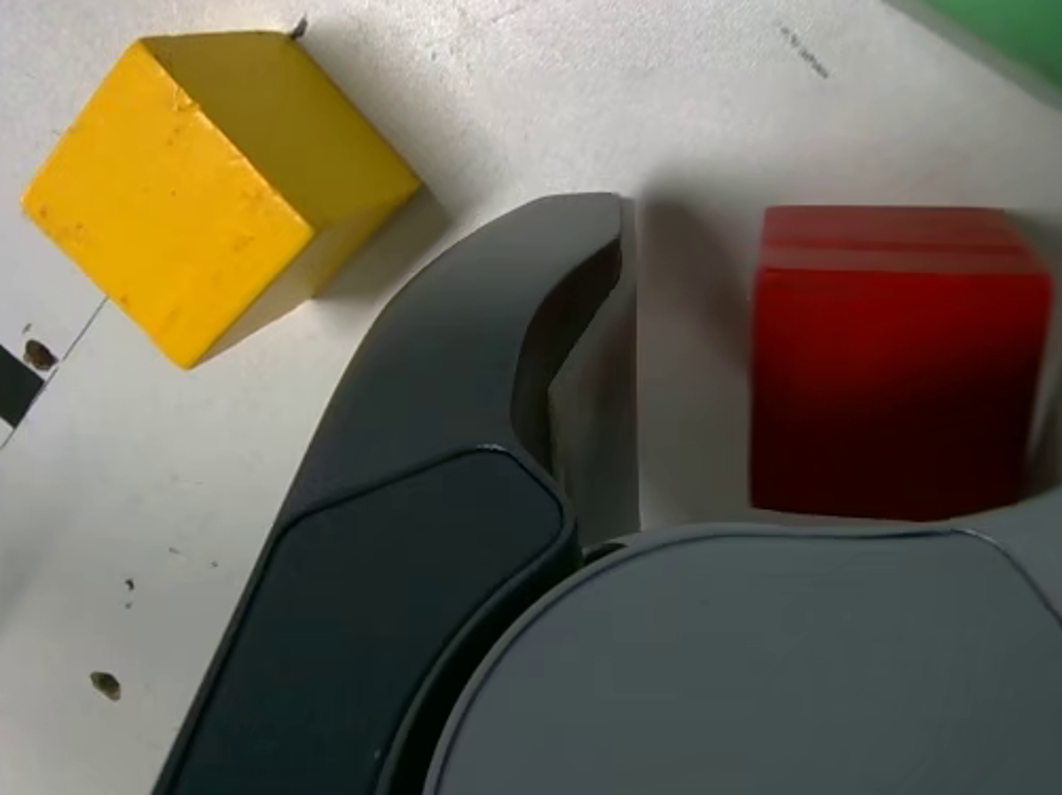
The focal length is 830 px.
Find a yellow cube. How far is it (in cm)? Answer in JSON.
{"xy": [218, 178], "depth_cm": 13.0}
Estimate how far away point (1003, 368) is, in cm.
10.6
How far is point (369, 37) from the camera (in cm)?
15.5
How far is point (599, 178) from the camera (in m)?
0.153
